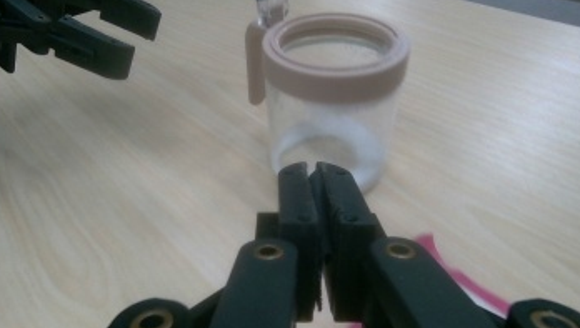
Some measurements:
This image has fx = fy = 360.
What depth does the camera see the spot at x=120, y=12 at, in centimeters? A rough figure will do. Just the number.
25
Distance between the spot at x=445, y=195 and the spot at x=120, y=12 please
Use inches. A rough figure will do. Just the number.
10
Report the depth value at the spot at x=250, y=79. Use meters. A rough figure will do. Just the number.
0.26
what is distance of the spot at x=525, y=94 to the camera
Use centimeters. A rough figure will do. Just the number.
32
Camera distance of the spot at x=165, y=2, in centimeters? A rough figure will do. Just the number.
49
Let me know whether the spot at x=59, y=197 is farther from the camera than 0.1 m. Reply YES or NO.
YES
